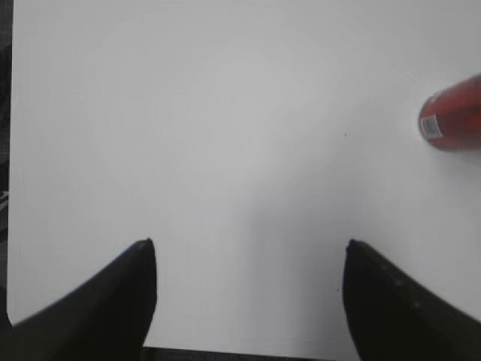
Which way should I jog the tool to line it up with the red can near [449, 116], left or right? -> right
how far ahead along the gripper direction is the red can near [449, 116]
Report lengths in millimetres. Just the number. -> 167
